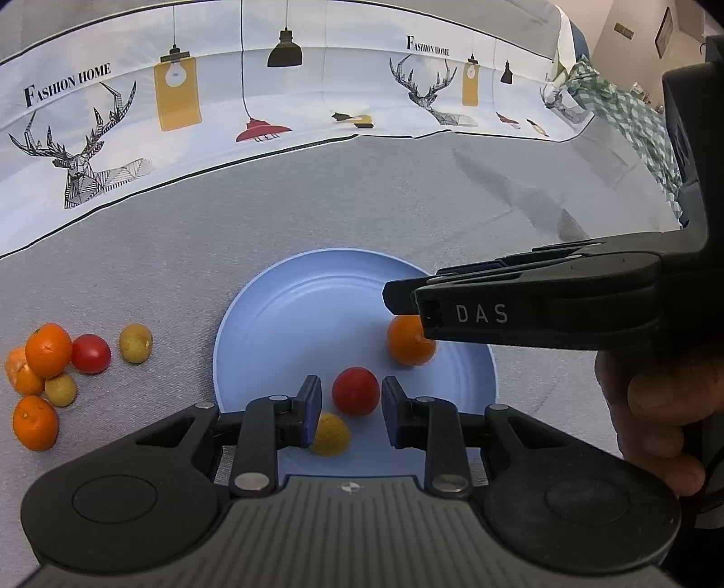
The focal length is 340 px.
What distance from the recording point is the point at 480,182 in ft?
1.432

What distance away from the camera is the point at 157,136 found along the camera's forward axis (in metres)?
0.356

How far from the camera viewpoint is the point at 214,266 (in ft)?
0.890

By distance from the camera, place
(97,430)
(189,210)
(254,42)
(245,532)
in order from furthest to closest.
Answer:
(254,42)
(189,210)
(97,430)
(245,532)

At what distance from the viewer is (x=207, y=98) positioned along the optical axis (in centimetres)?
38.4

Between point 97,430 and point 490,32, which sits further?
point 490,32

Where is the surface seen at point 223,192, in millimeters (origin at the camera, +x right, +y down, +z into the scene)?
(-138, -117, 325)

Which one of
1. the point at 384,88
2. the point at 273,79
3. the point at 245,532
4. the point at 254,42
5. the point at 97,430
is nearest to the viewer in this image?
the point at 245,532

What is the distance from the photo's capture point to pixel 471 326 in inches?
4.15

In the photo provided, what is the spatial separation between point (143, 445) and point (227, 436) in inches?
1.07

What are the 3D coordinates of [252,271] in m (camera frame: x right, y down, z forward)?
(-0.086, -0.026, 0.278)

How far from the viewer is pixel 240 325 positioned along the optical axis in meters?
0.224

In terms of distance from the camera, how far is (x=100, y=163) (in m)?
0.313

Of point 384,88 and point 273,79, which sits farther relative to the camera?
point 384,88

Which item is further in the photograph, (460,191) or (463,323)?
(460,191)

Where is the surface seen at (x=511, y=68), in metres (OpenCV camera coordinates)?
(0.424, -0.628, 0.670)

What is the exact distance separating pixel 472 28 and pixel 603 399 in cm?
76.2

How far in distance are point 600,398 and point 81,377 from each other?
46.9cm

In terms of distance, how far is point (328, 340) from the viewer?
0.248 meters

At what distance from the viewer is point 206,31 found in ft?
1.028

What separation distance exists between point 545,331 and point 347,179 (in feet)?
1.099

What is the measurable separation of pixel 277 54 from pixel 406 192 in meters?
0.299

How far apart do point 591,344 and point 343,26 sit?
1.886ft
